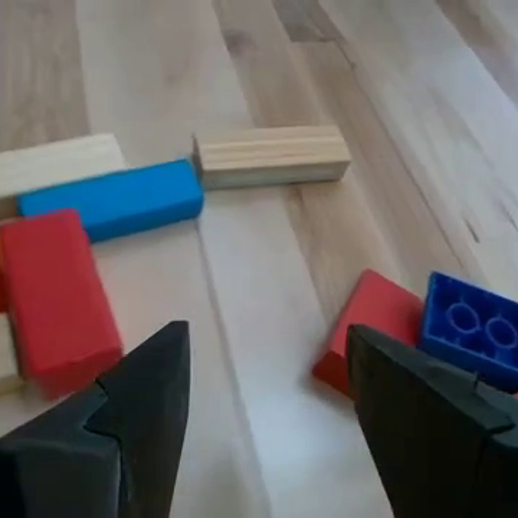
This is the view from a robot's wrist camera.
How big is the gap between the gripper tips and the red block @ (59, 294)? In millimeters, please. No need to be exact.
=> 83 millimeters
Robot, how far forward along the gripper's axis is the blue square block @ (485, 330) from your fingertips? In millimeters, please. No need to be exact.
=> 65 millimeters
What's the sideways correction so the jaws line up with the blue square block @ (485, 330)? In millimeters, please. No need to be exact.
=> 90 millimeters right
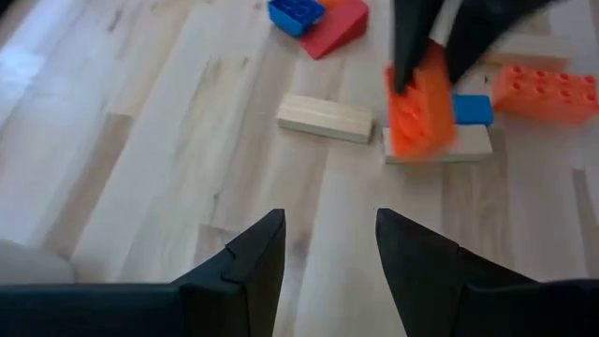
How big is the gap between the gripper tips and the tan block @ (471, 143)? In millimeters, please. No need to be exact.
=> 161 millimeters
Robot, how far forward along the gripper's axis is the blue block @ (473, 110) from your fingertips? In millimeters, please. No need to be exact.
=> 134 millimeters
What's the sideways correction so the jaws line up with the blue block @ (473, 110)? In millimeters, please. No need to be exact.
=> 119 millimeters right
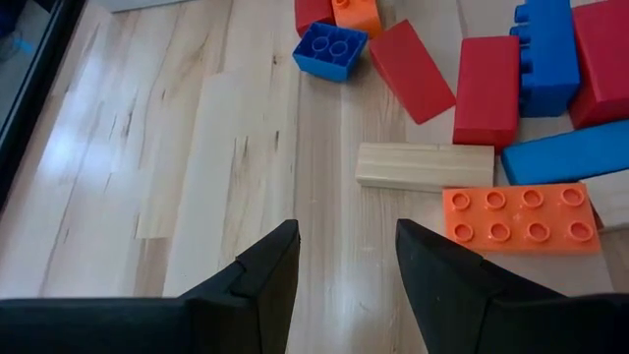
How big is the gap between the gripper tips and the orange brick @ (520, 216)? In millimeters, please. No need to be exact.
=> 96 millimeters
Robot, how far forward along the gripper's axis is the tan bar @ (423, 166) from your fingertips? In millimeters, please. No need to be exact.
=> 76 millimeters
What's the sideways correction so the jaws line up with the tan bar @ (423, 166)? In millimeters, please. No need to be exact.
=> 50 millimeters right
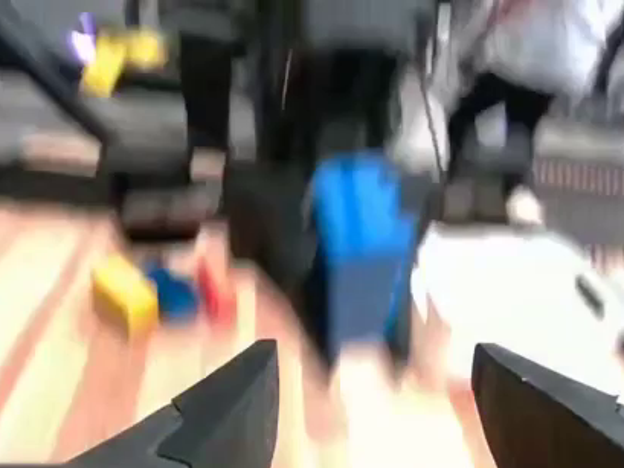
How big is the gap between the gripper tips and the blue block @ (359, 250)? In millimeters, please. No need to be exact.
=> 35 millimeters
